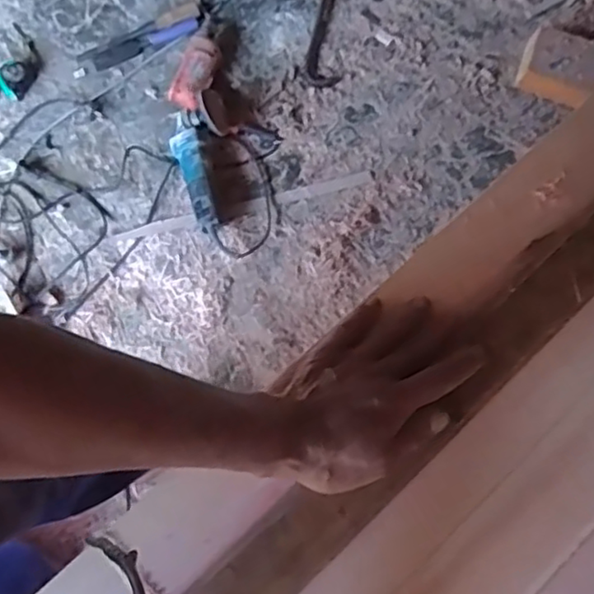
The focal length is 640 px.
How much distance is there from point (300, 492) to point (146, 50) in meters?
1.20

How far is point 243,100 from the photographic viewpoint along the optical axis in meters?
1.38

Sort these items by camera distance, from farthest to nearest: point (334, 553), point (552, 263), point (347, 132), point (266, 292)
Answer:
point (347, 132) → point (266, 292) → point (552, 263) → point (334, 553)

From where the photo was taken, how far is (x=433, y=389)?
0.46 meters

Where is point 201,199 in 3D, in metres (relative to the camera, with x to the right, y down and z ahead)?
(-0.188, -0.190, 1.246)

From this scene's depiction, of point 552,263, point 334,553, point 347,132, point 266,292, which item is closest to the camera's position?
point 334,553

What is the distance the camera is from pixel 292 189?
133.9 cm

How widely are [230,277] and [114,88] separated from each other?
0.49 m

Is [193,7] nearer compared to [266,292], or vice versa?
[266,292]

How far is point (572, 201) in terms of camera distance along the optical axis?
21.63 inches

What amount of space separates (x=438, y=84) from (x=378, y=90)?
138 mm

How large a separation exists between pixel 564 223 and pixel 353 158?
0.87 metres

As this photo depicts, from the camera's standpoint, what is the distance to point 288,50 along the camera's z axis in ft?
4.72

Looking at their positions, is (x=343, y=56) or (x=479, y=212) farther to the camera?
(x=343, y=56)

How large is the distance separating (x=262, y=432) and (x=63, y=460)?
0.13 m

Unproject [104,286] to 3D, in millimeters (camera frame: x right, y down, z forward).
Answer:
(-382, -21, 1244)

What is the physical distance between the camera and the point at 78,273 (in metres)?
1.24

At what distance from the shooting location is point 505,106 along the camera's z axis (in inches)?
56.83

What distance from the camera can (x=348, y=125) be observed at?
139.8cm

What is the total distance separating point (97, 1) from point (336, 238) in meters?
0.75

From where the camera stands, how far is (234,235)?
1286 millimetres

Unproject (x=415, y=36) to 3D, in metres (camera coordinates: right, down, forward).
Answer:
(0.265, -0.584, 1.475)
